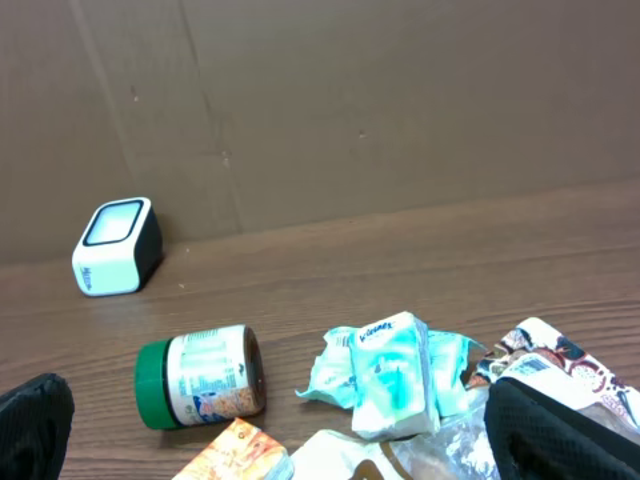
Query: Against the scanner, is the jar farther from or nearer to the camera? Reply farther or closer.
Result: closer
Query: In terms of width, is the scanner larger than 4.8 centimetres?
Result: Yes.
